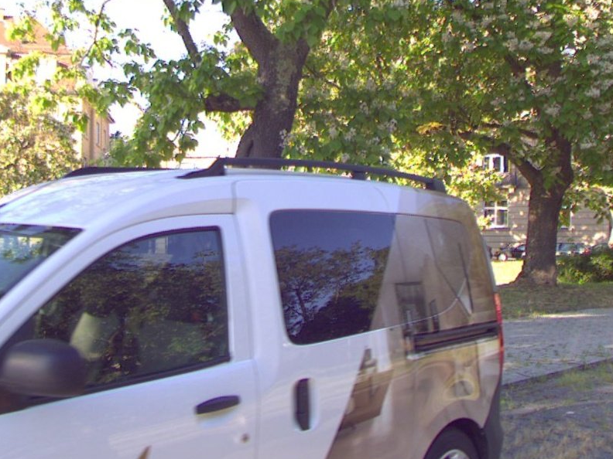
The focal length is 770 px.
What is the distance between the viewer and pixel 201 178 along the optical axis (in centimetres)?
287

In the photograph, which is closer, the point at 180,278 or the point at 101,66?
the point at 180,278

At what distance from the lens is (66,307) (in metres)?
3.68

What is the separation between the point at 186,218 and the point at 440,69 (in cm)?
1723

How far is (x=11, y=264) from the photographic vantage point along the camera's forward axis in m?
2.29

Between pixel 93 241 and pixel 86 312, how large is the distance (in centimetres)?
136

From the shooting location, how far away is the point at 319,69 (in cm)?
1404

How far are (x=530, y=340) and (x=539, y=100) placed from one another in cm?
615

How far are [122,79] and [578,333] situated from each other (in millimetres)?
8539

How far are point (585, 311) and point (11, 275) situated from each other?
1358 centimetres

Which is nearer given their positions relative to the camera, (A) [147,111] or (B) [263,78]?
(B) [263,78]

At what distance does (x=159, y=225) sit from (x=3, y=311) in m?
0.91

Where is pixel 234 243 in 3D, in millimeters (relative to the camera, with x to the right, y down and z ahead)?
(-276, 48, 2874)

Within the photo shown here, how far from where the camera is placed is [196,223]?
275cm

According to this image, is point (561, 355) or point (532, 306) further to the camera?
point (532, 306)

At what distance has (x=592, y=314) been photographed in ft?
46.1

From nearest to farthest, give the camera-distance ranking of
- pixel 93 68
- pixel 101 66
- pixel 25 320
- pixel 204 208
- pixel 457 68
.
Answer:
pixel 204 208, pixel 25 320, pixel 101 66, pixel 93 68, pixel 457 68

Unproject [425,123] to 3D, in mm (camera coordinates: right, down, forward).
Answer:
(2769, -2463, 18982)

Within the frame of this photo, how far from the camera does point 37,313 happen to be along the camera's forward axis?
3.74 meters

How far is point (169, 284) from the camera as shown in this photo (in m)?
3.04

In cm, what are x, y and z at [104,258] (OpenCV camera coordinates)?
(-66, 9, 244)

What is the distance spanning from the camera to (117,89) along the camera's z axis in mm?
13850

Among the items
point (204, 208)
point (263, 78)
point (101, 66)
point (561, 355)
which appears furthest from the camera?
point (101, 66)
